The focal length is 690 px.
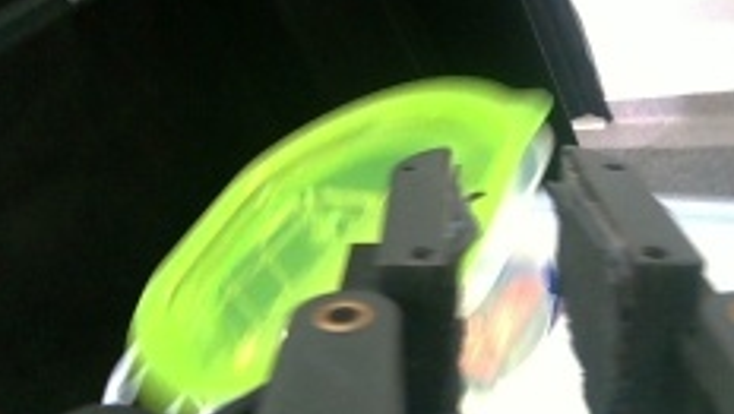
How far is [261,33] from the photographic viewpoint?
1.392m

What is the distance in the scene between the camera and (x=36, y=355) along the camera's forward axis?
47.36 inches

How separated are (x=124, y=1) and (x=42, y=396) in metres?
0.676

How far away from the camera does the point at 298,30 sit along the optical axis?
1381 mm

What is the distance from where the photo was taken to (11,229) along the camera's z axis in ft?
3.794

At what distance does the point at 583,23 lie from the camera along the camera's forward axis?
1.752 metres

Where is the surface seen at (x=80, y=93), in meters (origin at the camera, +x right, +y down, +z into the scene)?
(-0.468, -0.190, 1.186)

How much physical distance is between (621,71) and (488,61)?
581 mm

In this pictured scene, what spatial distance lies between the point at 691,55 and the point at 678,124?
0.658 feet

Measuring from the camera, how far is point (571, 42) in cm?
159.1

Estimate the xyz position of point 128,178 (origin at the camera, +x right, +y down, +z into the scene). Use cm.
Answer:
(-41.3, -5.2, 125.6)

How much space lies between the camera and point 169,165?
1298 mm

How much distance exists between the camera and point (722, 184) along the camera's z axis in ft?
4.981

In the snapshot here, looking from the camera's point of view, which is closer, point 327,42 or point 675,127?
point 327,42

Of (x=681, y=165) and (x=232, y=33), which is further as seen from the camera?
(x=681, y=165)

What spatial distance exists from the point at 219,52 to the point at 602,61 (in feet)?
3.429

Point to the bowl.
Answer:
[317,222]
